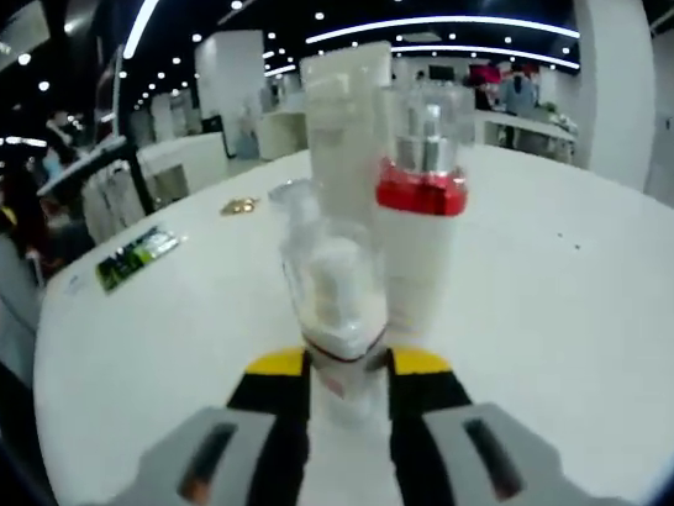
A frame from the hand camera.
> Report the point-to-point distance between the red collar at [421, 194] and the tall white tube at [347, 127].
0.05 m
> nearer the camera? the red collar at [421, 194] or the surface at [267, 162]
the red collar at [421, 194]
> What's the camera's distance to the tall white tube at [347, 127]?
0.11 m
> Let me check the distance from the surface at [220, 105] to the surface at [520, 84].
4.78 m
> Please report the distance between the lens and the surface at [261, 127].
3.30 m
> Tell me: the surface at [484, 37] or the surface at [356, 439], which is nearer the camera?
the surface at [356, 439]
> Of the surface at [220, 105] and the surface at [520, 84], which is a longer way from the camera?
the surface at [220, 105]
